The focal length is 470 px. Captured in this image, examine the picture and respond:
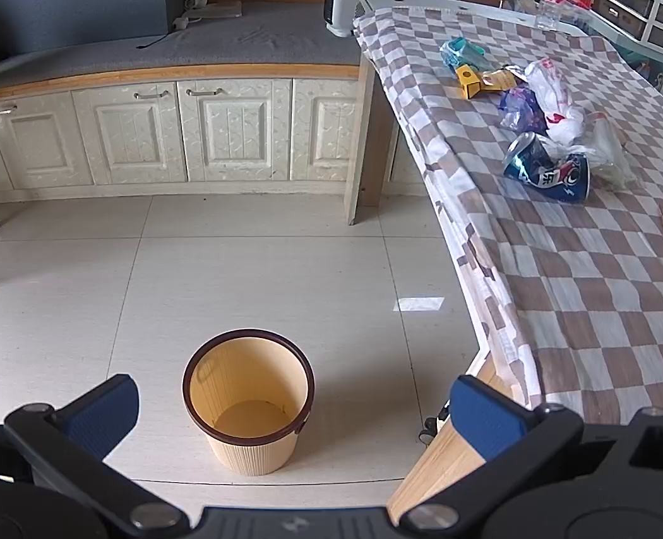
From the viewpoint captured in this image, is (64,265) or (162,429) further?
(64,265)

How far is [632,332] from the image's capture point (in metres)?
0.366

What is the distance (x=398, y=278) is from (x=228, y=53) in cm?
82.4

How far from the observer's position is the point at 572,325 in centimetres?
36.6

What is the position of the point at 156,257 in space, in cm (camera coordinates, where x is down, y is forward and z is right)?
(-3.6, 136.9, -53.0)

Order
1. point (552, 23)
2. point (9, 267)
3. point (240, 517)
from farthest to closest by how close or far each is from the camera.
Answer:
point (9, 267)
point (552, 23)
point (240, 517)

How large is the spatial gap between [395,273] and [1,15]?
1575 mm

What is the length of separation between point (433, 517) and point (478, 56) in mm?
749

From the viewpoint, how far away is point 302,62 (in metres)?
1.234

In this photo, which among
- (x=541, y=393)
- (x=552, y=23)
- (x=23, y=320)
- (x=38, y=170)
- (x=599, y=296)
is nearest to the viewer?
(x=541, y=393)

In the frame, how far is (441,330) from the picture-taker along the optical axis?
1277 millimetres

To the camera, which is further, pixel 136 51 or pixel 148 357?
pixel 136 51

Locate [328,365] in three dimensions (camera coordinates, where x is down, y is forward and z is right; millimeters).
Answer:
(241, 1173, -6)

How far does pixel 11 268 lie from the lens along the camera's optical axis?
1282 mm

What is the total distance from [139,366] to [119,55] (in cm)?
91.7

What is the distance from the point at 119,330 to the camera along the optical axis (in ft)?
3.862

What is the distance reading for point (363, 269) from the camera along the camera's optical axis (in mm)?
1407

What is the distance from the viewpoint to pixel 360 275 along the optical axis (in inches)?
54.69

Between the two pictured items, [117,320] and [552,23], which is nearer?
[552,23]

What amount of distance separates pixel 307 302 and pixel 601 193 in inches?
35.54

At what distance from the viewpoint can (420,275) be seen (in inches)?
55.49

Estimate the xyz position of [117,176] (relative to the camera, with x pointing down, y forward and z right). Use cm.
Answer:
(-32.1, 148.4, -73.0)

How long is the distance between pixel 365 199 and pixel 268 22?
2.244 ft
